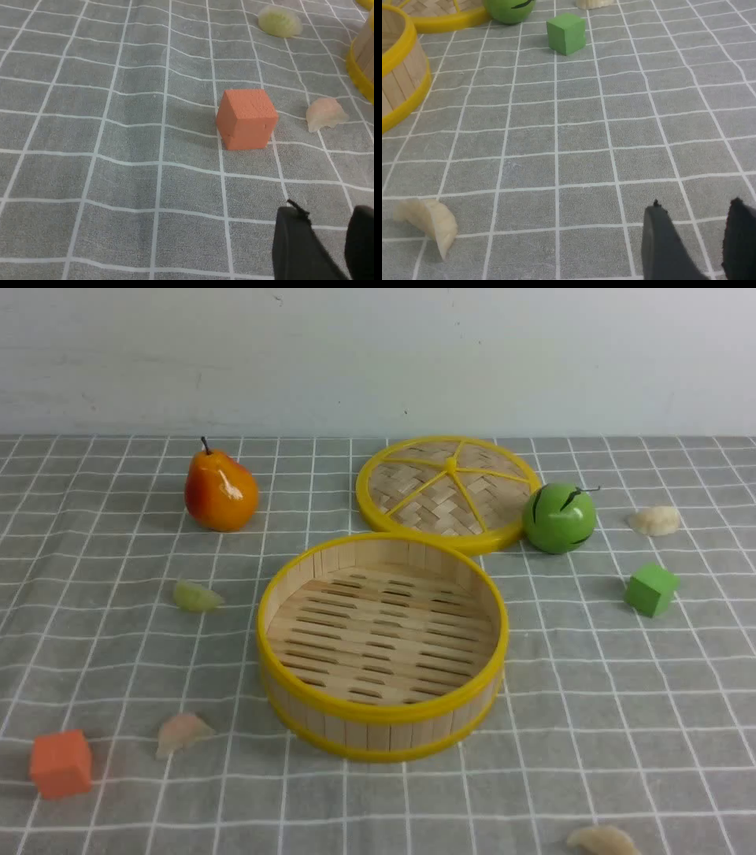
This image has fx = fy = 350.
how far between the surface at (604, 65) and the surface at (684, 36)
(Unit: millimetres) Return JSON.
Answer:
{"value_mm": 119}
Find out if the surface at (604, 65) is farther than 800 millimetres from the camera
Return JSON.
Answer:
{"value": false}
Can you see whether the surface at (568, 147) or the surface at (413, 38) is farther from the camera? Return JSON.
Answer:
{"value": "surface at (413, 38)"}
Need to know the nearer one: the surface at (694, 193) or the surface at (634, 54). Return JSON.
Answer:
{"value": "surface at (694, 193)"}
